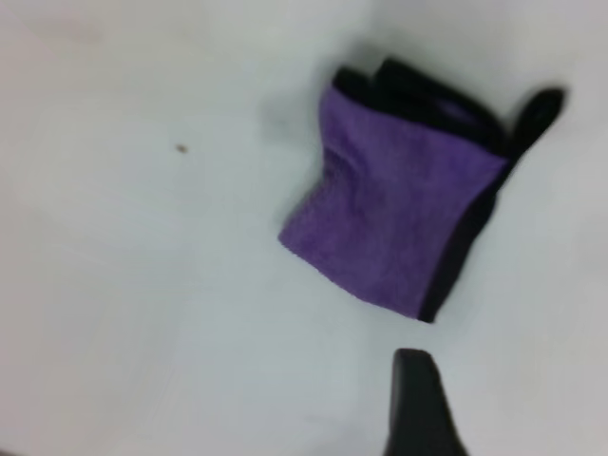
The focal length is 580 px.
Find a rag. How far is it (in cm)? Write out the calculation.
Location: (404, 214)
Endpoints: (333, 282), (451, 87)
Span in the image = sqrt((451 - 333)**2 + (282 - 87)**2) = 228 px
Physical span ~ 13.2 cm
Depth = focal length * physical span / span in the image = 580 * 13.2 / 228 = 33.6 cm
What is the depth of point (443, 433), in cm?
8.9
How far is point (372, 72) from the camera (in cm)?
31.1
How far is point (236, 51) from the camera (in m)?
0.303
